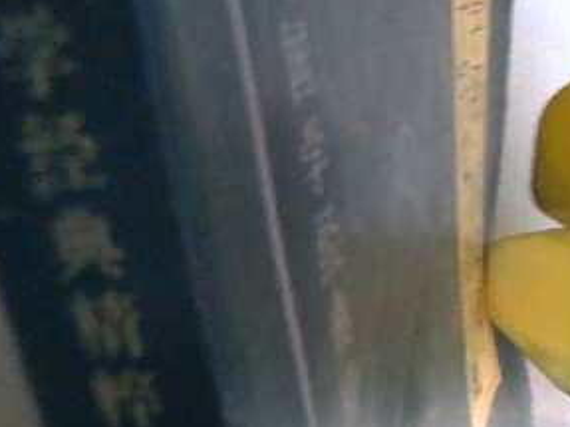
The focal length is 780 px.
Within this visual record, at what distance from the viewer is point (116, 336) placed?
39mm

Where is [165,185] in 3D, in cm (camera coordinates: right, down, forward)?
(-0.5, -0.1, 3.7)

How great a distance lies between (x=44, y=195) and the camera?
1.46 inches

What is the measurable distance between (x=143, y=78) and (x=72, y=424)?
0.69 inches

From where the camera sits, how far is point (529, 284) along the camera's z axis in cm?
14.5

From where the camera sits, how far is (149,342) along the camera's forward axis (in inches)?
1.53

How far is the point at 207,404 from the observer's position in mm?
40

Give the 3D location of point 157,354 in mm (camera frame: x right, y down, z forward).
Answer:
(-6, 7, 39)

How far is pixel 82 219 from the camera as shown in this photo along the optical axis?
3.7 cm

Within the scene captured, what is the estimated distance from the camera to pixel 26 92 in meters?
0.04

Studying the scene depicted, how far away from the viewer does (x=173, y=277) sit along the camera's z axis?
0.04 meters

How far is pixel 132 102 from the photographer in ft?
0.12

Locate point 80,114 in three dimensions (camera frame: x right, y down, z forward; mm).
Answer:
(-9, -4, 36)
